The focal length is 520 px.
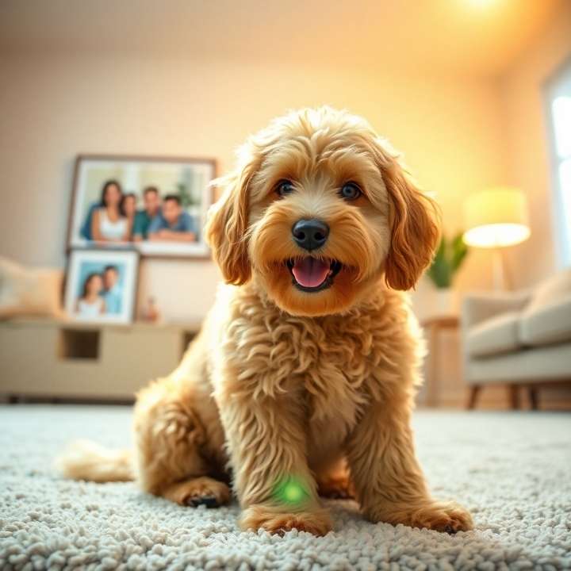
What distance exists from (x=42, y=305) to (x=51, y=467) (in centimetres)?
403

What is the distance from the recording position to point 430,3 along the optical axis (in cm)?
534

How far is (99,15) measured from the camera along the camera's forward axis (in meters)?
5.76

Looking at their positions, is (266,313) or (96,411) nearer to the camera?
(266,313)

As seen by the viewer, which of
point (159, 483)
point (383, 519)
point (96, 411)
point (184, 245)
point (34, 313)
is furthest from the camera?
point (184, 245)

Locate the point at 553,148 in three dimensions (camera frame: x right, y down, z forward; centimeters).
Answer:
(302, -155, 593)

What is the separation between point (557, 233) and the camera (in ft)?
19.1

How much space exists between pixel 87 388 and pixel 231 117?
367cm

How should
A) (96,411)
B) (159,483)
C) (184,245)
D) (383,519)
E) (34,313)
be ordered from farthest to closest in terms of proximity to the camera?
(184,245), (34,313), (96,411), (159,483), (383,519)

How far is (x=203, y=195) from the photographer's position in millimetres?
6281

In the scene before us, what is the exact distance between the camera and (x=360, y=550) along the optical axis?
2.53 ft

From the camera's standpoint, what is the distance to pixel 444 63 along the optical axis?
6.42m

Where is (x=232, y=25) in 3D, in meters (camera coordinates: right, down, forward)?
(-0.59, -2.90, 5.85)

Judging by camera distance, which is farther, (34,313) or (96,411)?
(34,313)

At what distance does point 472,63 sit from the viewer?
254 inches

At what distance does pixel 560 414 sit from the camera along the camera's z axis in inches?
163

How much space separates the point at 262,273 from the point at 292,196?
0.18 m

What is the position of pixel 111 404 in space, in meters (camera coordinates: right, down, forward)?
(-1.83, 1.24, 5.50)

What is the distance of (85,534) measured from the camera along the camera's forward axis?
823 millimetres

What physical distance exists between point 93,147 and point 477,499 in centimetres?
633

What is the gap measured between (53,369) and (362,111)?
464cm

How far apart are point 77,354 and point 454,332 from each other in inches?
169
